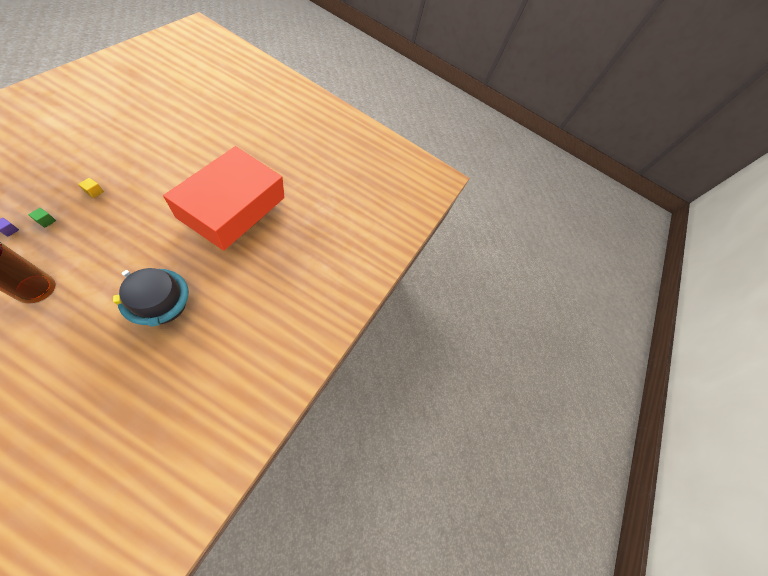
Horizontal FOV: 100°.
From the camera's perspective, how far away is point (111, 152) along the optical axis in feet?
2.893

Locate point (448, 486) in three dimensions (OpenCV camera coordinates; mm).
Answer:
(270, 830, 1362)

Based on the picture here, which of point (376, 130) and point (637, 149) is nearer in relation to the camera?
point (376, 130)

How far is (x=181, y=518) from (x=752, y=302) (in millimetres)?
2316

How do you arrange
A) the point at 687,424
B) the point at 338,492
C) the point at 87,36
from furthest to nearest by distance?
the point at 87,36, the point at 687,424, the point at 338,492

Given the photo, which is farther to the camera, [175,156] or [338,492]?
[338,492]

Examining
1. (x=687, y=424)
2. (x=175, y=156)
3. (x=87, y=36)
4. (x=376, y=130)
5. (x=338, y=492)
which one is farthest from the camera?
(x=87, y=36)

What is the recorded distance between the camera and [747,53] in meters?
1.779

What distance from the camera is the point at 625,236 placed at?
2.294m

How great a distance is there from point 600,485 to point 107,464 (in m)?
1.840

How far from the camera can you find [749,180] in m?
2.015

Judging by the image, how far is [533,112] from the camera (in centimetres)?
253.4

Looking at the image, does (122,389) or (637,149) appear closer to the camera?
(122,389)

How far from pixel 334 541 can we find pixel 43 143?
153.3cm

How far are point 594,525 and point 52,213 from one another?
85.81 inches

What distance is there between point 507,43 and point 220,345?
274.1 cm

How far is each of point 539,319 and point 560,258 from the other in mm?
502

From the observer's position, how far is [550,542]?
134.8 centimetres

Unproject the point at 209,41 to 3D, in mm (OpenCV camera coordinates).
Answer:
(-625, -883, 1167)

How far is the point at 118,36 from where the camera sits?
2137 mm

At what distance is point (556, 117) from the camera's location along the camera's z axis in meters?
2.481

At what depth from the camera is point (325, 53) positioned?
8.267 feet

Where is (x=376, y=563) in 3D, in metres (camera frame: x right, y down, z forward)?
(-0.028, 1.014, 1.200)
